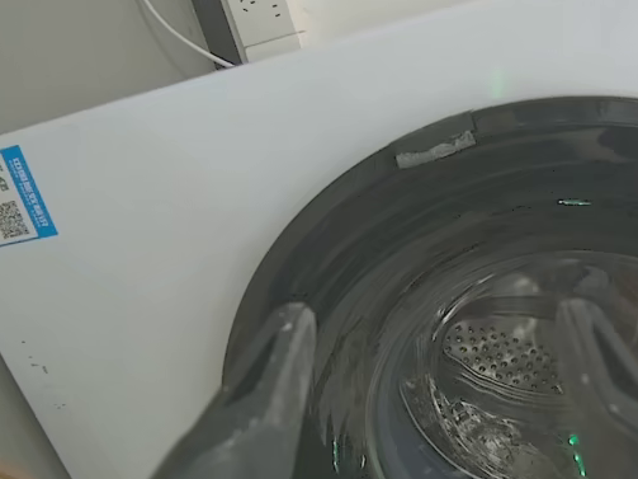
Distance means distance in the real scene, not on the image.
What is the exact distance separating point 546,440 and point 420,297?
182 mm

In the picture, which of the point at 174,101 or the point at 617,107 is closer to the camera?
the point at 617,107

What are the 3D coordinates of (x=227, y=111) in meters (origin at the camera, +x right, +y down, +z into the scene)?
(-0.059, -0.086, 0.450)

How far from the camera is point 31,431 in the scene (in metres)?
0.643

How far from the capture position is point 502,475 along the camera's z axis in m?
0.518

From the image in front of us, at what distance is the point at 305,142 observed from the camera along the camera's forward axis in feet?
1.422

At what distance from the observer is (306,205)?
0.415 meters

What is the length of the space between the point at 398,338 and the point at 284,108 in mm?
180

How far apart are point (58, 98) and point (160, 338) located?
37.8 centimetres

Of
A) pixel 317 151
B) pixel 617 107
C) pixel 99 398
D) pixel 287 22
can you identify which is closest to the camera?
pixel 617 107

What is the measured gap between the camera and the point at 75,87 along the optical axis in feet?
2.666

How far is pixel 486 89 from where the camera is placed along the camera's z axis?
1.225 feet

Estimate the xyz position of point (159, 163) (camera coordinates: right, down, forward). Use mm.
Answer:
(-112, -54, 487)

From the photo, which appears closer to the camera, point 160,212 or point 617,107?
point 617,107

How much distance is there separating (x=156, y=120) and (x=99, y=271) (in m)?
0.143

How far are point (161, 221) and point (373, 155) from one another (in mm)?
193

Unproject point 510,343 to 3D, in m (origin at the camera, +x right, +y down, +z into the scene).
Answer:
(0.149, 0.081, 0.468)

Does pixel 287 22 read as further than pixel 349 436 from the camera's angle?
Yes

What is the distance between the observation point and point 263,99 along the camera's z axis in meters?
0.437

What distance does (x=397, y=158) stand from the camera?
37.4 cm

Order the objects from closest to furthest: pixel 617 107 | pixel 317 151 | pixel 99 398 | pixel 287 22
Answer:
pixel 617 107 → pixel 317 151 → pixel 99 398 → pixel 287 22

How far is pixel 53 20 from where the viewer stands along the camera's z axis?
808 mm

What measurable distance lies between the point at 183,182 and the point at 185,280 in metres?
0.078
